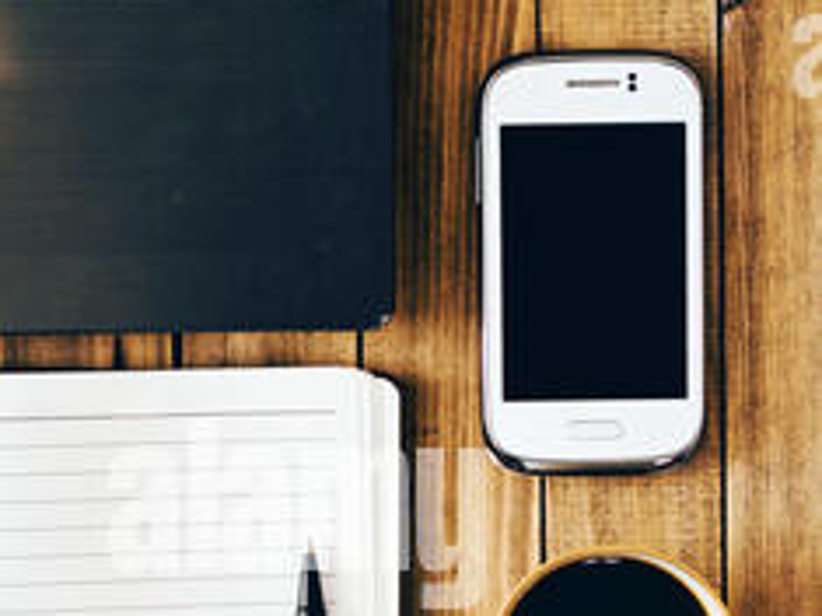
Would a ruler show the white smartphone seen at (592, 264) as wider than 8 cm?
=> no
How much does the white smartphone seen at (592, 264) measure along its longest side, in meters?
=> My estimate is 0.109 m.
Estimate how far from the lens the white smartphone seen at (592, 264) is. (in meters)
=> Looks like 0.574 m.
